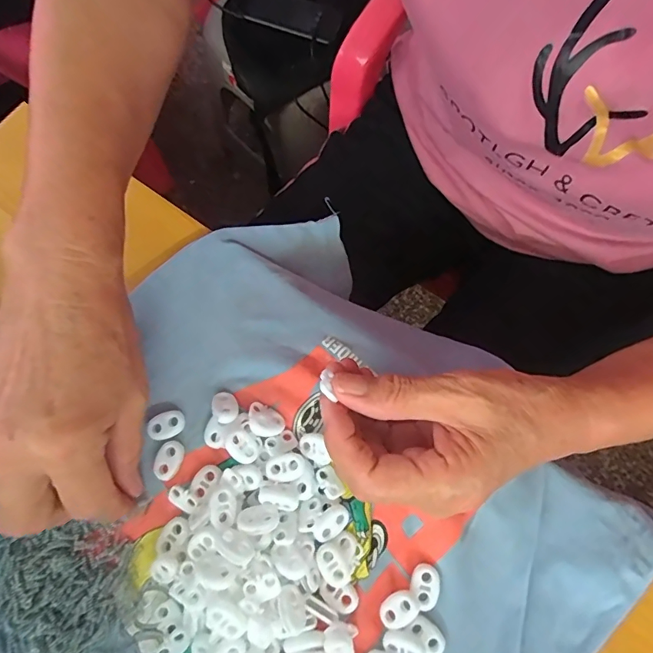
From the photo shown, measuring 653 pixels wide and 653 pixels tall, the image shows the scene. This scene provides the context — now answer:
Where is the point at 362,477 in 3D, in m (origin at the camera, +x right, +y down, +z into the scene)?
(0.016, 0.067, 0.201)

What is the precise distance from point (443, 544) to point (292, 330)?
15.3 cm

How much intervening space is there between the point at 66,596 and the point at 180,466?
8.8 cm

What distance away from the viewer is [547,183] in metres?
0.266

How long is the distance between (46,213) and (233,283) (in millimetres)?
114

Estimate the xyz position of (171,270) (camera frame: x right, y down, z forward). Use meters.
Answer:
(-0.102, -0.037, 0.298)

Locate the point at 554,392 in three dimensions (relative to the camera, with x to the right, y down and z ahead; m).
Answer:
(0.113, 0.033, 0.225)

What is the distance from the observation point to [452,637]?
0.245 m

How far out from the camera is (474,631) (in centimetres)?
24.5

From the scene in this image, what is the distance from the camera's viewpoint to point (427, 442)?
0.237m

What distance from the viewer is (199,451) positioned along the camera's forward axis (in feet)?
0.900

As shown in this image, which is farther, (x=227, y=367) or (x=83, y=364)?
(x=227, y=367)

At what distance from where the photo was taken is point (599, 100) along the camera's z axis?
20.1 centimetres

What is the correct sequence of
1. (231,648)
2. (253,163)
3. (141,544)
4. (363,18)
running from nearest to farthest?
(231,648)
(141,544)
(363,18)
(253,163)

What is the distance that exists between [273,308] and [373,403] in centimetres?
11.1

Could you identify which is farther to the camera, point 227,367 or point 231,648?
point 227,367

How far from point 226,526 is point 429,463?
12.1cm

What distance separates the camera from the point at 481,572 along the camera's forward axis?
0.824 feet

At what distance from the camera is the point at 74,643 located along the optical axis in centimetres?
24.3

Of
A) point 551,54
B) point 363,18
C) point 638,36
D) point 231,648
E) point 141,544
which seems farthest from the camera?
point 363,18

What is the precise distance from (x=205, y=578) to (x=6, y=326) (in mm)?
158

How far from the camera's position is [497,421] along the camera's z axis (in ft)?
0.694

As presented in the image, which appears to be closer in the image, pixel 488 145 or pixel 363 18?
pixel 488 145
